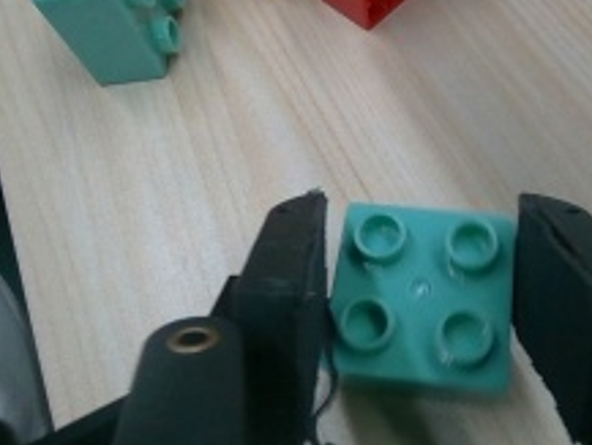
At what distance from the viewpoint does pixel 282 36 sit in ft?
0.525

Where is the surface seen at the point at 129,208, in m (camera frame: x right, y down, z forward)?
(-0.039, -0.003, 0.146)

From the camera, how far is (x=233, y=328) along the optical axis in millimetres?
72

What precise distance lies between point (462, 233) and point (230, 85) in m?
0.085

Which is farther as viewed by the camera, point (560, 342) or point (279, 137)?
point (279, 137)

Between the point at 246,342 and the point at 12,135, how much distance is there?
11.9 centimetres

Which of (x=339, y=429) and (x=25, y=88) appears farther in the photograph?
(x=25, y=88)

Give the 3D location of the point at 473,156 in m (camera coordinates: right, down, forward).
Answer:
(0.041, -0.015, 0.132)

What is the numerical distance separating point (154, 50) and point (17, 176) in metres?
0.046

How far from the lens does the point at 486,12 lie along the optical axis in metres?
0.149

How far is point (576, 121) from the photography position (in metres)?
0.130

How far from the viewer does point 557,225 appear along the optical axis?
0.082 m

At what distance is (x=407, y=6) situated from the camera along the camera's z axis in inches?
6.11

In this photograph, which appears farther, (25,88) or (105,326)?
(25,88)

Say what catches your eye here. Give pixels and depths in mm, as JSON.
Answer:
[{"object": "teal four-stud brick", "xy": [424, 298], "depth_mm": 92}]

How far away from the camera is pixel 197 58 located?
0.163 metres

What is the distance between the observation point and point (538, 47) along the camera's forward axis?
0.462 ft

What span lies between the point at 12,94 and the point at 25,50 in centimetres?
1.6
